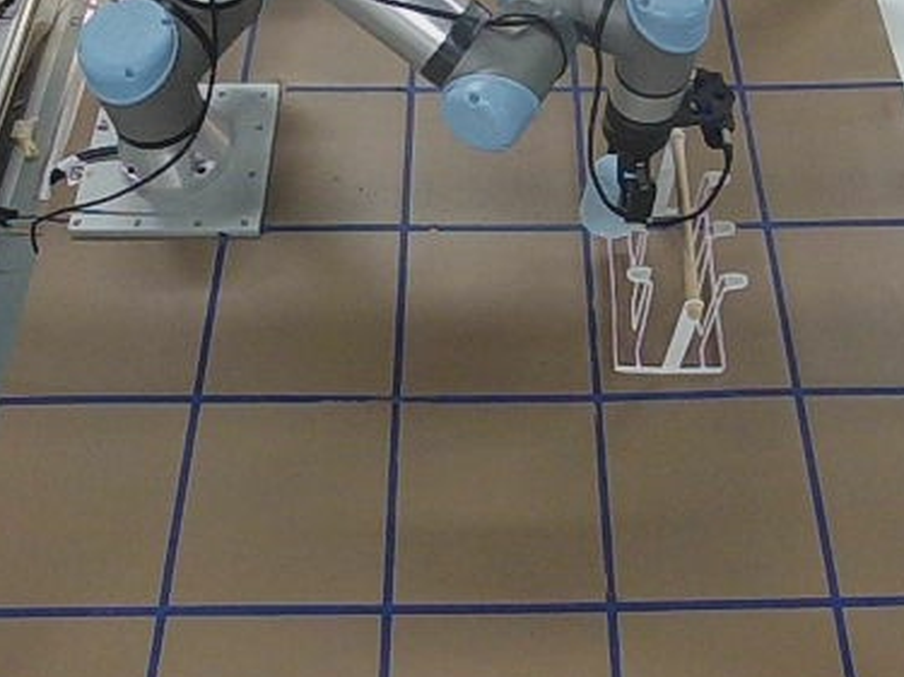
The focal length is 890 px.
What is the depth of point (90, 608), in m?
0.950
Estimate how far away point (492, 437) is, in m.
1.039
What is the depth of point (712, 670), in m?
0.915
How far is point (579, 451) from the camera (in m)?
1.031
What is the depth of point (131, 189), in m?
1.181
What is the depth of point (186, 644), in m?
0.931
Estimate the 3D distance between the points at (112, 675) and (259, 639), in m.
0.151
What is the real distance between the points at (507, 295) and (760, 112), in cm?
47.1
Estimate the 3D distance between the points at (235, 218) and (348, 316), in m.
0.215
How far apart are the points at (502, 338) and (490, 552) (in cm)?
26.1
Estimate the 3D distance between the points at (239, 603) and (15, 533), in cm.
26.8
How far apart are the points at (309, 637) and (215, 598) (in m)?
0.112
